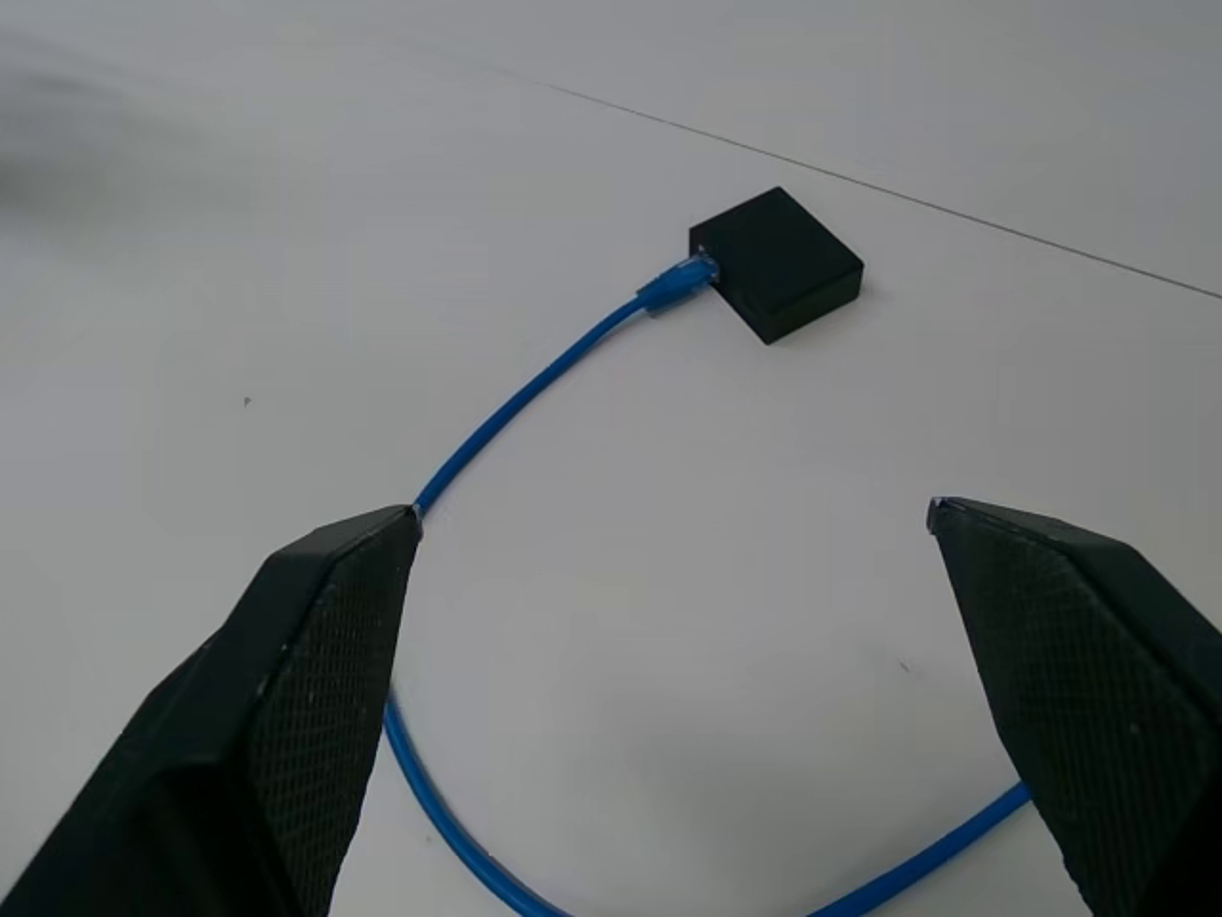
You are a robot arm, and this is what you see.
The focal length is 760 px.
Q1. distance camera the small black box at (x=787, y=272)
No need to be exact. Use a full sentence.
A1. The z-distance from the camera to the small black box at (x=787, y=272) is 27 centimetres.

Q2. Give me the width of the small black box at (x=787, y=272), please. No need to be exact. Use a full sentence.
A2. Side to side, the width of the small black box at (x=787, y=272) is about 5 centimetres.

